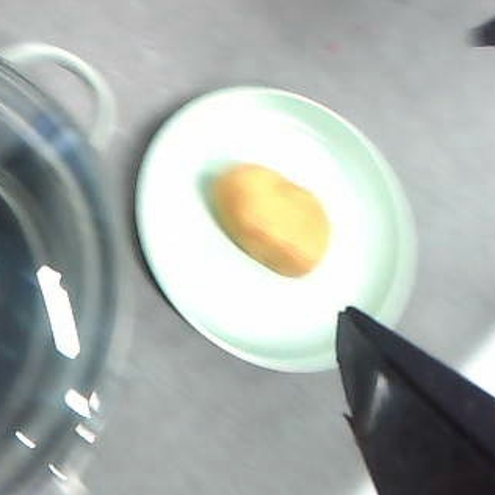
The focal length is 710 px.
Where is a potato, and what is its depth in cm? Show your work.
Position in the image: (274, 218)
Opposite edges: (213, 184), (325, 250)
Apparent size = √((325 - 213)² + (250 - 184)²) = 130 px
Real size ≈ 8.8 cm
Distance from the camera = focal length × real size / apparent size = 710 × 8.8 / 130 = 48.1 cm
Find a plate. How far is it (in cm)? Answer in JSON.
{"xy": [267, 317], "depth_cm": 49.6}
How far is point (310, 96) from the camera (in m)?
0.575
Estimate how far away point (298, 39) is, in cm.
59.2
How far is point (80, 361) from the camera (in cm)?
32.3
